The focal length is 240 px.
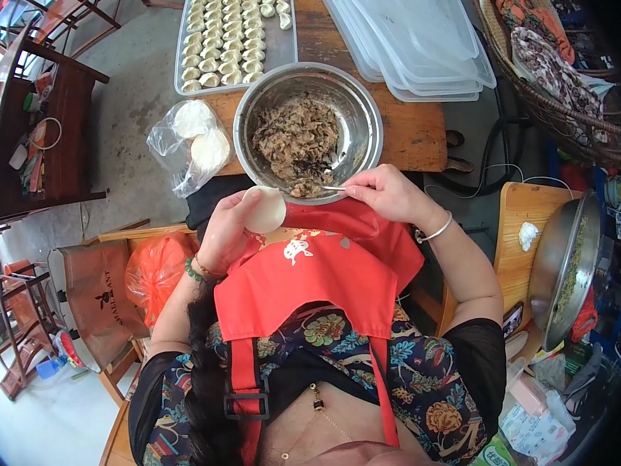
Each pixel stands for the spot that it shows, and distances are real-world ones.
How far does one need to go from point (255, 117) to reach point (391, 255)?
38.8 centimetres

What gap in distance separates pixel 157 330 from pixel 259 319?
229mm

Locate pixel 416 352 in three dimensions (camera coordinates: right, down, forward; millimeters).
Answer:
(112, 122, 207)

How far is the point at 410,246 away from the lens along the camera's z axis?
1.682 feet

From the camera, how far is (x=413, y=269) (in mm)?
531

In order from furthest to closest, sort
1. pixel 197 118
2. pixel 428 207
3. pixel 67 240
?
pixel 67 240 → pixel 197 118 → pixel 428 207

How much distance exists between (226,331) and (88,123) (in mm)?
1370

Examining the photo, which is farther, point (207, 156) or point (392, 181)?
point (207, 156)

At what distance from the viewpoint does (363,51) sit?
0.334 metres

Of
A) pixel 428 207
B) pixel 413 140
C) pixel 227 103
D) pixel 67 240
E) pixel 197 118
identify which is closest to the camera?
pixel 428 207

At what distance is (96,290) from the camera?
456mm

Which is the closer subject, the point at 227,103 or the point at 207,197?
the point at 227,103

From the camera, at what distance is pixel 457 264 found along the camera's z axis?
30.7 cm

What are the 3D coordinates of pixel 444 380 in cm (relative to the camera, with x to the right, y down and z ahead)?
(14.0, 14.8, 17.9)

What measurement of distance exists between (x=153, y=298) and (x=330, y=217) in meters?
0.465

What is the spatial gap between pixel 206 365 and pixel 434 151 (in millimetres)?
568

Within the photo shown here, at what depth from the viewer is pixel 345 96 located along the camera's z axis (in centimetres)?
39.3

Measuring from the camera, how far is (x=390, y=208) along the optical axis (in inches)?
11.25

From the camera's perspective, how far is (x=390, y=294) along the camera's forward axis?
0.891ft

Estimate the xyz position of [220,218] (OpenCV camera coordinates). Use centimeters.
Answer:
(-12.2, -2.0, 31.1)

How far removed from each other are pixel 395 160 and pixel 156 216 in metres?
1.045

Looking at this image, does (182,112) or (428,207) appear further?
(182,112)

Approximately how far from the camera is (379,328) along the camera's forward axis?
0.226 meters
